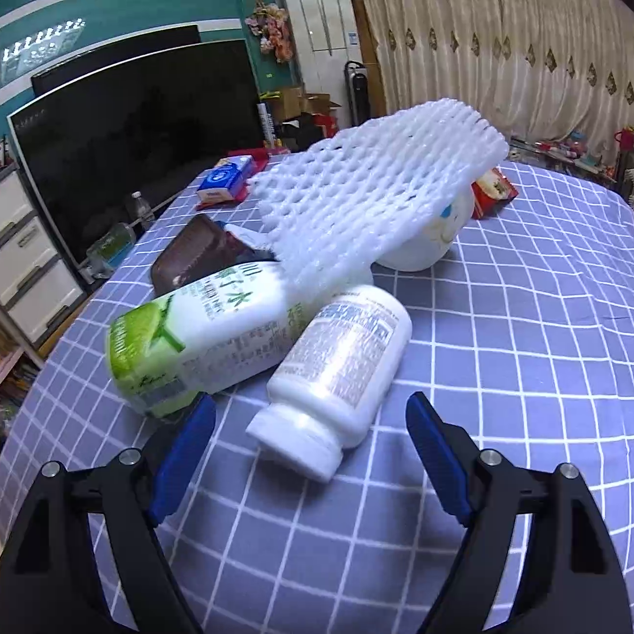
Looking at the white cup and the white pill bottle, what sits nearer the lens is the white pill bottle.
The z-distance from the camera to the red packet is 234 mm.
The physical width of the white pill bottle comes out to 44 mm.
